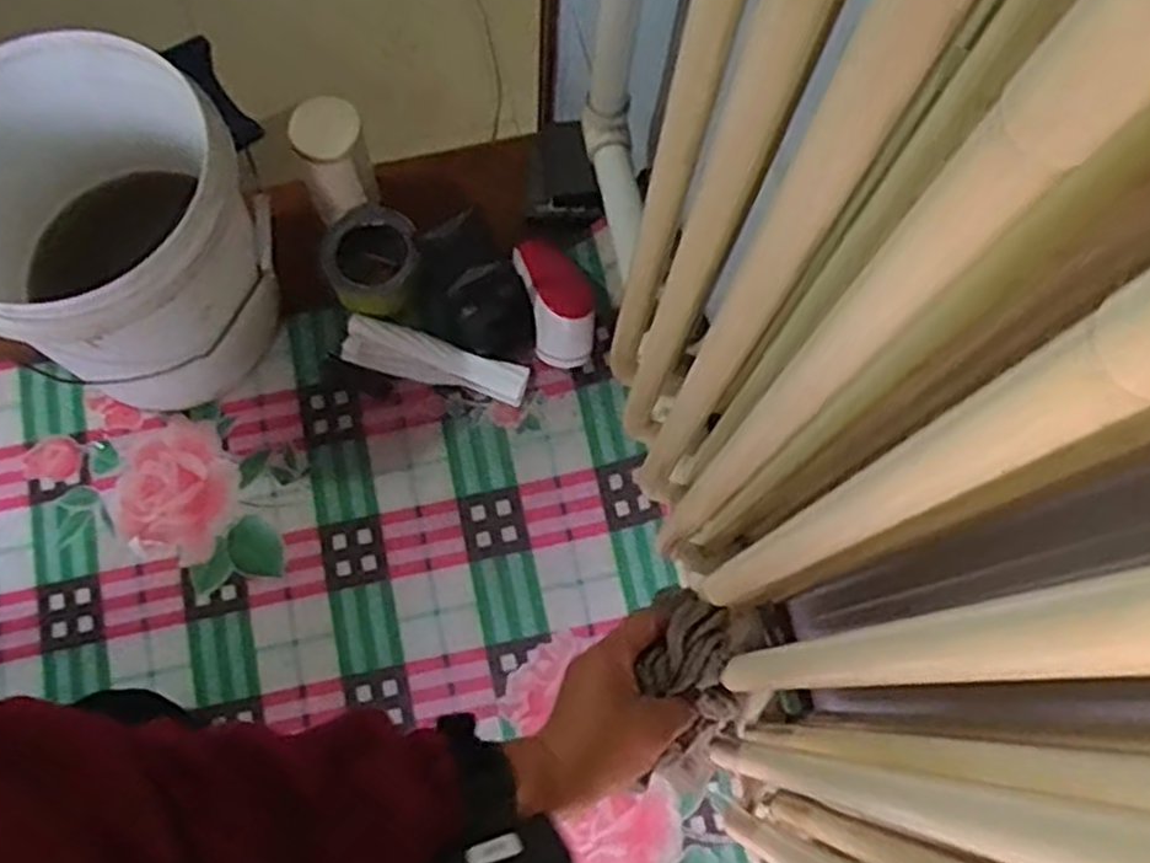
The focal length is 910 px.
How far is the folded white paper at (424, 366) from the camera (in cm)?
93.1
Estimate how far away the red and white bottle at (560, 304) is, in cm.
88.9
